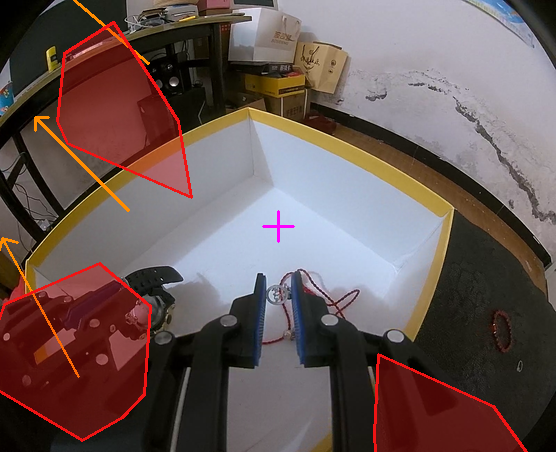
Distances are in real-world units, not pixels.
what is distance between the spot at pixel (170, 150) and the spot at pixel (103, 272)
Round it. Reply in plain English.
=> My estimate is 6 inches.
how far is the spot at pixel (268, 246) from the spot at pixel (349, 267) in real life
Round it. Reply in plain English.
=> 4 inches or so.
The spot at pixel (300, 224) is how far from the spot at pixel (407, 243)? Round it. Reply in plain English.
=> It comes to 5 inches.
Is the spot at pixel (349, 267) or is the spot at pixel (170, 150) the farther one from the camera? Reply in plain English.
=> The spot at pixel (349, 267).
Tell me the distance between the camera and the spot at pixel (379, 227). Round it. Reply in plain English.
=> Somewhere near 8 inches.
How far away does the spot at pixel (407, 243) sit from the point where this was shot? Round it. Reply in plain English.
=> Roughly 7 inches.
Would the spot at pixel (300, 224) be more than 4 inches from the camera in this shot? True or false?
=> True.
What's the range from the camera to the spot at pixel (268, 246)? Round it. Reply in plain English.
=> Close to 9 inches.
